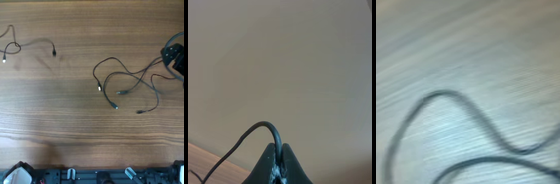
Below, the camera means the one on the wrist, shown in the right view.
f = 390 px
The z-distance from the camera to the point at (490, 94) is 0.333 m.
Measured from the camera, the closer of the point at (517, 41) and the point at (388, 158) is the point at (517, 41).
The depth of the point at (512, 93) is 0.320 m.
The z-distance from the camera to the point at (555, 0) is 0.299 m.
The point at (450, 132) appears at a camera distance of 0.357 m.
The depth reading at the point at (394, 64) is 0.411 m.
